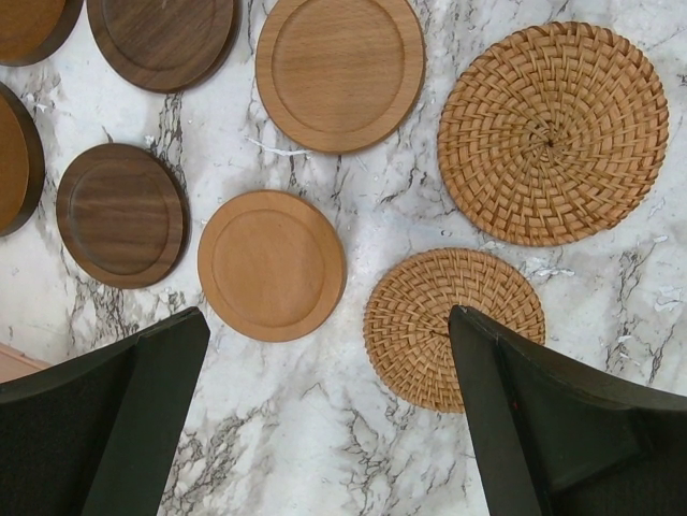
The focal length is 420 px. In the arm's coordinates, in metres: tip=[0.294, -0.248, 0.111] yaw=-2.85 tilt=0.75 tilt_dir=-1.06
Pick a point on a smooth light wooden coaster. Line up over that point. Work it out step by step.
Smooth light wooden coaster: at (271, 255)
Going straight down, the gripper lands at: (365, 272)
Offset right in the image ≈ -0.053 m
Offset up in the image ≈ 0.010 m
Image right, in the arm's axes = (cos(yaw), sin(yaw)) = (cos(-2.85), sin(-2.85)) = (-0.958, -0.287)
Image up, in the arm's axes = (-sin(yaw), cos(yaw)) = (0.287, -0.958)
Move = offset right · image right + offset up · image up = -0.053 · (-0.958, -0.287) + 0.010 · (0.287, -0.958) = (0.054, 0.006) m
Goal = tip + move = (0.294, -0.248) + (0.054, 0.006) = (0.348, -0.242) m
Distance to move = √(0.054² + 0.006²) = 0.054 m
Lined up to begin with (within 0.02 m)? 0.054 ≥ 0.02, so no
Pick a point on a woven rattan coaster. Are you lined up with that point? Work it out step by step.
Woven rattan coaster: at (554, 126)
Going straight down, the gripper lands at: (365, 272)
Offset right in the image ≈ 0.095 m
Offset up in the image ≈ 0.077 m
Image right, in the arm's axes = (cos(yaw), sin(yaw)) = (cos(-2.85), sin(-2.85)) = (-0.958, -0.287)
Image up, in the arm's axes = (-sin(yaw), cos(yaw)) = (0.287, -0.958)
Move = offset right · image right + offset up · image up = 0.095 · (-0.958, -0.287) + 0.077 · (0.287, -0.958) = (-0.069, -0.101) m
Goal = tip + move = (0.294, -0.248) + (-0.069, -0.101) = (0.225, -0.349) m
Distance to move = √((-0.069)² + (-0.101)²) = 0.122 m
Lined up (within 0.02 m)? 0.122 ≥ 0.02, so no
